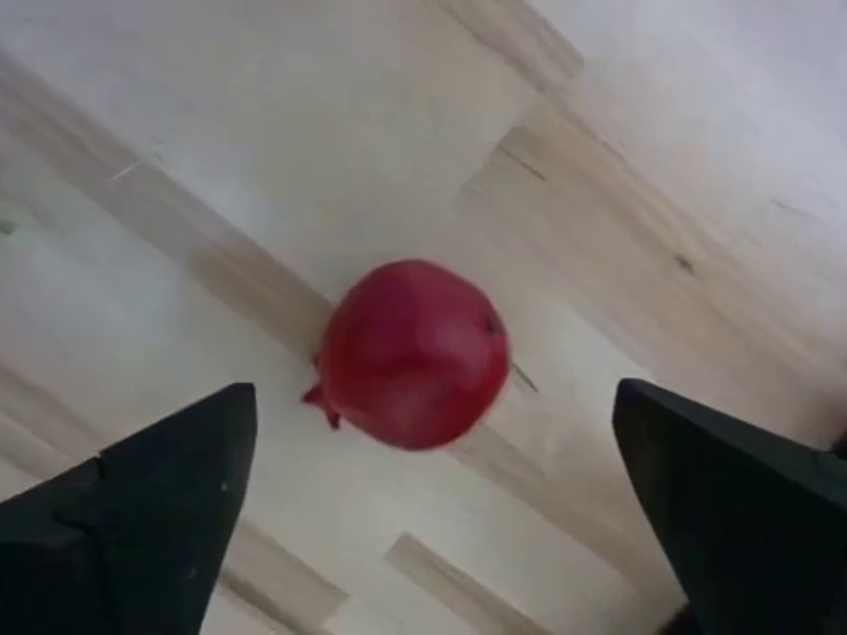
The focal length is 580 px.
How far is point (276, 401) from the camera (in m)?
0.173
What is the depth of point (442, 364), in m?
0.129
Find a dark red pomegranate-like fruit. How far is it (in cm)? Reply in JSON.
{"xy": [412, 360], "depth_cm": 12.8}
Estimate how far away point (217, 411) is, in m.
0.090
